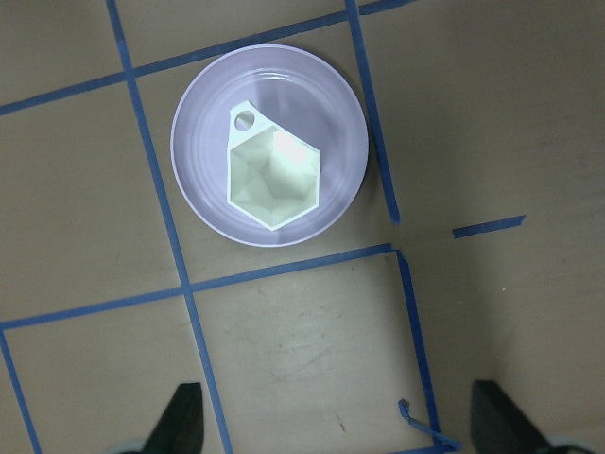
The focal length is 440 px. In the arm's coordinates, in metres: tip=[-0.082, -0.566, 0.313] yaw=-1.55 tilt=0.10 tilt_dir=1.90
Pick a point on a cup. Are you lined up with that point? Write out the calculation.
Cup: pixel (272, 175)
Where the gripper would land: (343, 242)
Error right in the image ≈ -0.071 m
Error up in the image ≈ 0.072 m
Image right, in the arm's axes = (cos(yaw), sin(yaw)) = (cos(-1.55), sin(-1.55)) = (0.021, -1.000)
Image up, in the arm's axes = (-sin(yaw), cos(yaw)) = (1.000, 0.021)
Move = error right × image right + error up × image up = -0.071 × (0.021, -1.000) + 0.072 × (1.000, 0.021) = (0.071, 0.073) m
Target = tip + move = (-0.082, -0.566) + (0.071, 0.073) = (-0.011, -0.493) m
Distance to move = √(0.071² + 0.073²) = 0.102 m
Lined up (within 0.02 m)? 0.102 ≥ 0.02, so no
